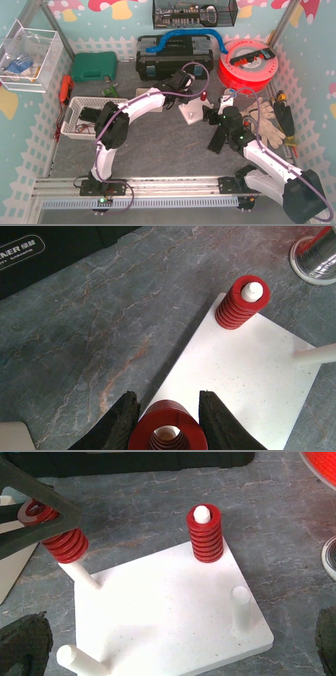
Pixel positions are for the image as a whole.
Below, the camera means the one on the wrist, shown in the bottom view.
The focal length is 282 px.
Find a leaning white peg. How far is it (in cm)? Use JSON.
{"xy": [84, 573], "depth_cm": 24.8}
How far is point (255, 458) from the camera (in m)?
0.368
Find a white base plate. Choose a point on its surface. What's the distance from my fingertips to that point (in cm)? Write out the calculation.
Where the fingertips would meet: at (175, 625), depth ≈ 9.6 cm
White base plate: at (160, 624), depth ≈ 23.9 cm
Forward = object depth − fingertip depth = 23.9 − 9.6 = 14.3 cm
Right of the fingertips ≈ -1.1 cm
Down from the fingertips ≈ 4.8 cm
Distance = √(forward² + right² + down²) = √(14.3² + (-1.1)² + 4.8²) = 15.1 cm
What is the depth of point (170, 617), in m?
0.241
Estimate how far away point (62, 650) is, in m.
0.178
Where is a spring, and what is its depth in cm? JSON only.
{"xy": [63, 541], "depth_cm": 20.1}
